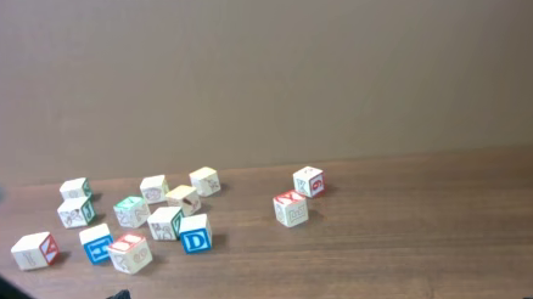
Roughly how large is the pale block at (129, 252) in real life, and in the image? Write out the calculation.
Real size ~ 4.1 cm
Edges: (121, 236), (138, 270)
Apparent size = sqrt((138 - 121)**2 + (270 - 236)**2) = 38 px
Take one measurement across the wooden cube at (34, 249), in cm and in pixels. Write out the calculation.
Real size ~ 3.8 cm
Edges: (29, 235), (40, 266)
Apparent size = sqrt((40 - 29)**2 + (266 - 235)**2) = 33 px
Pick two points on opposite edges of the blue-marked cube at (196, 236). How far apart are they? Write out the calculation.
Real size ~ 4.1 cm
Edges: (192, 215), (199, 251)
Apparent size = sqrt((199 - 192)**2 + (251 - 215)**2) = 37 px
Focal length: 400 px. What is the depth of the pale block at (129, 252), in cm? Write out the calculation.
Distance from the camera = focal length * real size / apparent size = 400 * 4.1 / 38 = 43.2 cm
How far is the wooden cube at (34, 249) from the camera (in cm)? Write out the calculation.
Distance from the camera = focal length * real size / apparent size = 400 * 3.8 / 33 = 46.1 cm
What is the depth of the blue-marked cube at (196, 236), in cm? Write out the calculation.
Distance from the camera = focal length * real size / apparent size = 400 * 4.1 / 37 = 44.3 cm
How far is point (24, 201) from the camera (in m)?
0.622
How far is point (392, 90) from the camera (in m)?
0.584
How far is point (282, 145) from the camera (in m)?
0.631
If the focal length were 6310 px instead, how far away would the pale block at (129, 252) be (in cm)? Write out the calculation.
Distance from the camera = focal length * real size / apparent size = 6310 * 4.1 / 38 = 680.8 cm
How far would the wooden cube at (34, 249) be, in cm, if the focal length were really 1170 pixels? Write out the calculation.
Distance from the camera = focal length * real size / apparent size = 1170 * 3.8 / 33 = 134.7 cm
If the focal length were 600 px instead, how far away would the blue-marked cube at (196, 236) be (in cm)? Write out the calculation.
Distance from the camera = focal length * real size / apparent size = 600 * 4.1 / 37 = 66.5 cm
